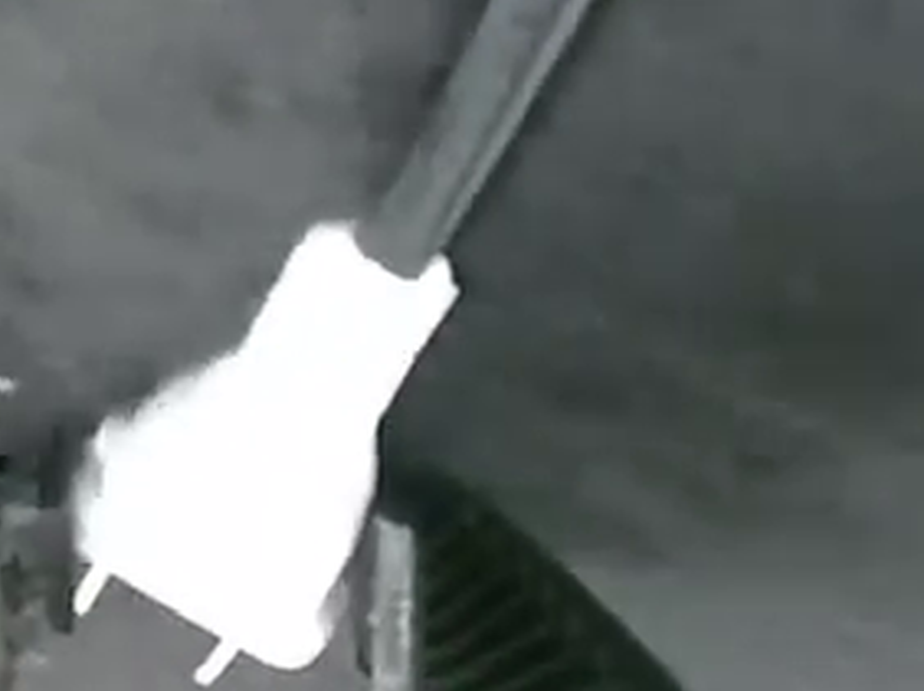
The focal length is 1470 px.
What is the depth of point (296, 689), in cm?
15.0
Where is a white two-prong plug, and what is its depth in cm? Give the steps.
Position in the image: (257, 447)
Edge pixels: (143, 403), (376, 490)
Apparent span = sqrt((376 - 143)^2 + (490 - 403)^2) = 249 px
True span ≈ 1.9 cm
Distance = focal length * true span / apparent span = 1470 * 1.9 / 249 = 11.2 cm
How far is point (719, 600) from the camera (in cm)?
11.7
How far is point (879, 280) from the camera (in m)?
0.089
